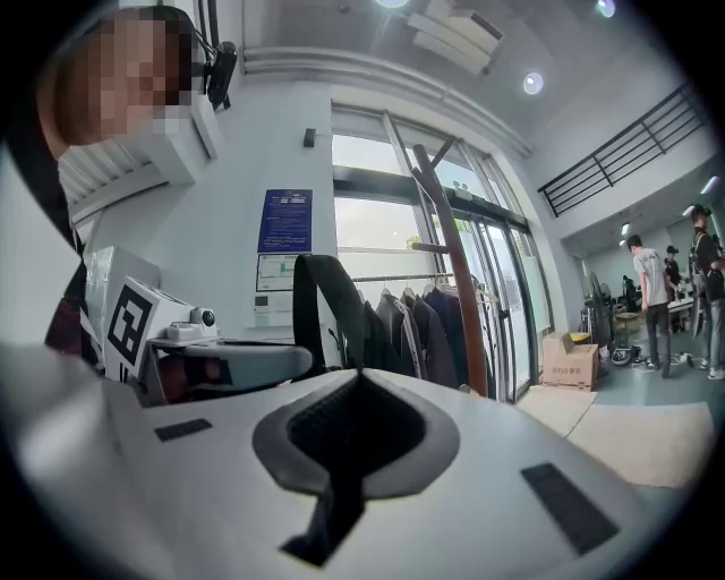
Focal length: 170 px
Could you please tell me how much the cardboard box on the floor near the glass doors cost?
I'm sorry, but I can't tell the price of the cardboard box from a photo.
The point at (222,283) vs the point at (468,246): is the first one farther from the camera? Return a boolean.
False
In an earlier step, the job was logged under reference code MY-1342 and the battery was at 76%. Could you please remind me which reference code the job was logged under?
The job was logged under reference code MY-1342.
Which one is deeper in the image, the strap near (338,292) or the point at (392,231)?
The point at (392,231).
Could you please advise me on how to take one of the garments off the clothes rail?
Please lift it by its hanger and unhook it gently from the rail, so that the neighbouring garments stay in place.
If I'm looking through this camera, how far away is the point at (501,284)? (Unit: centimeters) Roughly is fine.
173 centimeters.
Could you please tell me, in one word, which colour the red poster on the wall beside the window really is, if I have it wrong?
Blue
